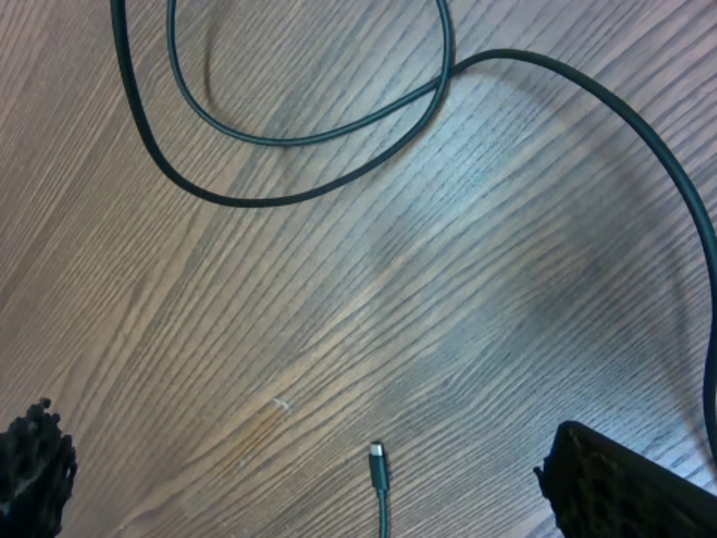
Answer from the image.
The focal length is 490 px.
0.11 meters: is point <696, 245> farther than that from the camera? Yes.
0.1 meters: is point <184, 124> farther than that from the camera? Yes.
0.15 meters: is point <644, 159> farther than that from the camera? Yes.
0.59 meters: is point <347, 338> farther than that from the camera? No.
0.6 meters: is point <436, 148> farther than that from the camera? No.
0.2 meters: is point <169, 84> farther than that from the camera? Yes.
